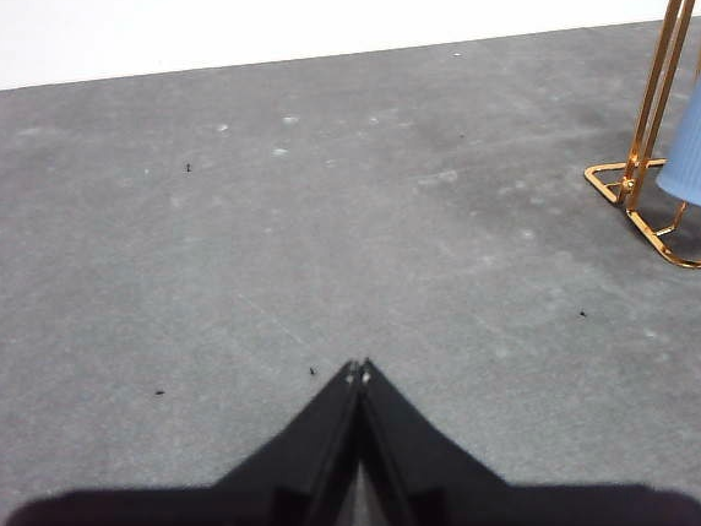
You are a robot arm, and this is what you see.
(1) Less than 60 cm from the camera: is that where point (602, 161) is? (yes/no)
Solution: Yes
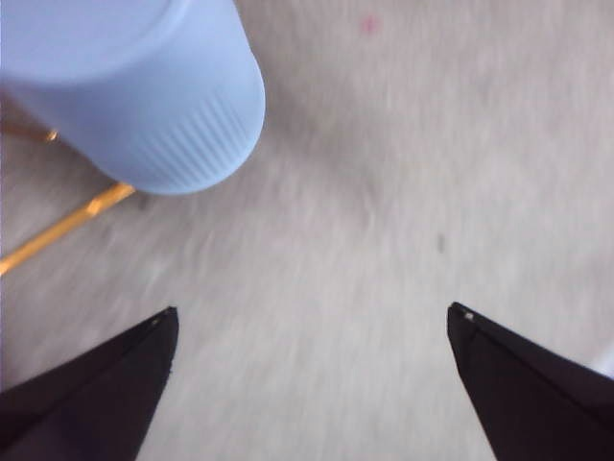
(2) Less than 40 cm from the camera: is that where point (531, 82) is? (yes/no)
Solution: Yes
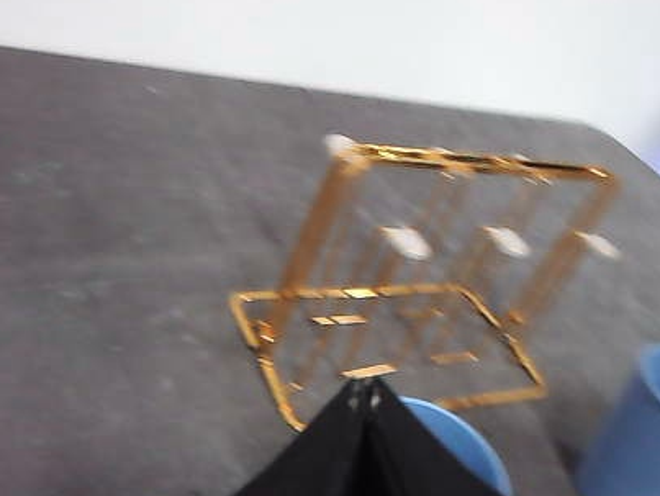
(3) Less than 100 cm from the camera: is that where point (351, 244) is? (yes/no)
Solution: Yes
